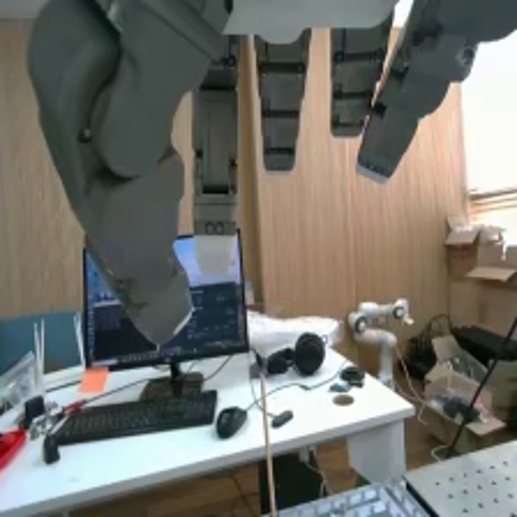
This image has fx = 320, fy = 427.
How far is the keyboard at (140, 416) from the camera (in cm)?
89.2
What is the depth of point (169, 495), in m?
1.767
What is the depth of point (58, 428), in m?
0.894
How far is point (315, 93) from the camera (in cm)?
273.6
